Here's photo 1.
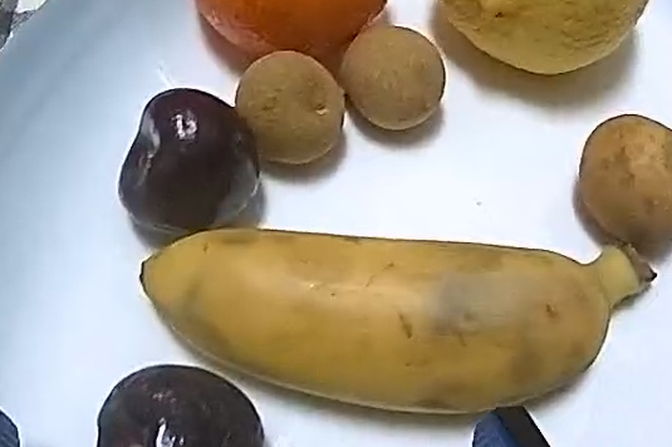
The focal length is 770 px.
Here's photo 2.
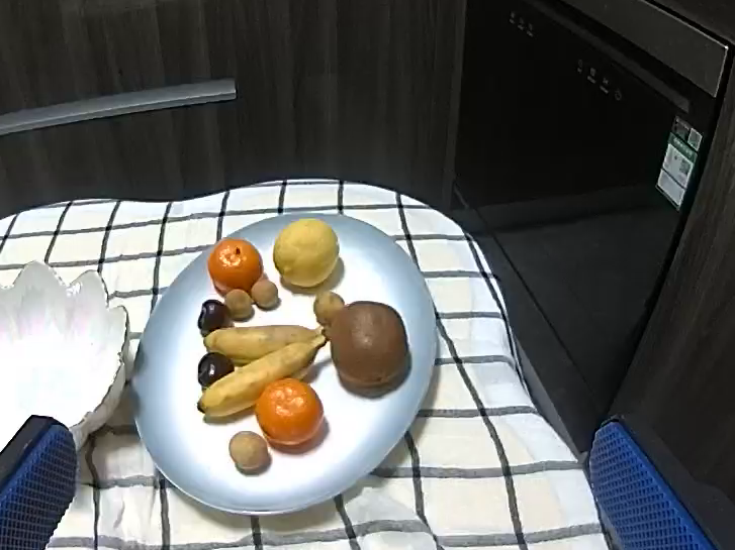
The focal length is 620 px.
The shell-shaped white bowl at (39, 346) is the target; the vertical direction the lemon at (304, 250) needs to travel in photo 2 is down.
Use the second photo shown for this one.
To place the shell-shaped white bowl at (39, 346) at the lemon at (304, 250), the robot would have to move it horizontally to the right in the image.
